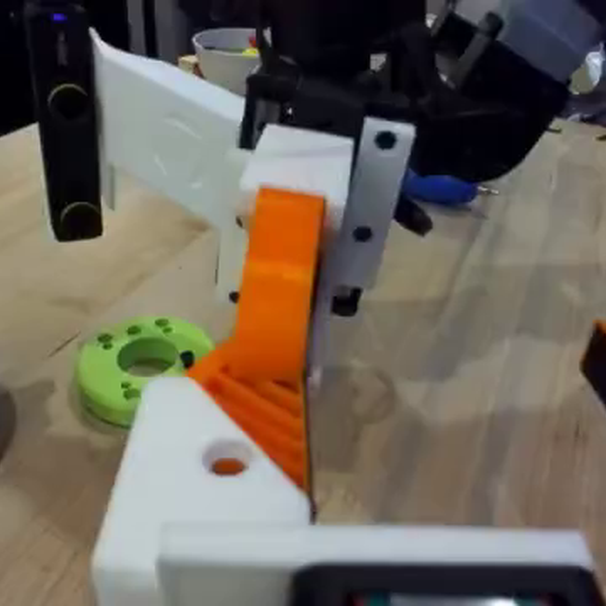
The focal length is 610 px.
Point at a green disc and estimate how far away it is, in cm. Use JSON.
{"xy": [154, 345], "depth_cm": 40.7}
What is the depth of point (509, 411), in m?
0.399
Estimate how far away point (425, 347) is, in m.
0.447
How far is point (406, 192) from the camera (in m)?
0.633
